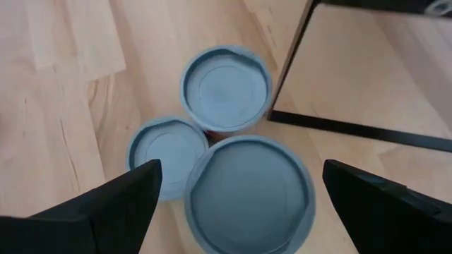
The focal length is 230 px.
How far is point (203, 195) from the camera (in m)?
0.121
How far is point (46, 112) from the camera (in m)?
0.223
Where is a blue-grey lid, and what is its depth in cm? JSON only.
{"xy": [250, 196], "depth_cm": 12.2}
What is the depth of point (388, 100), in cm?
20.9
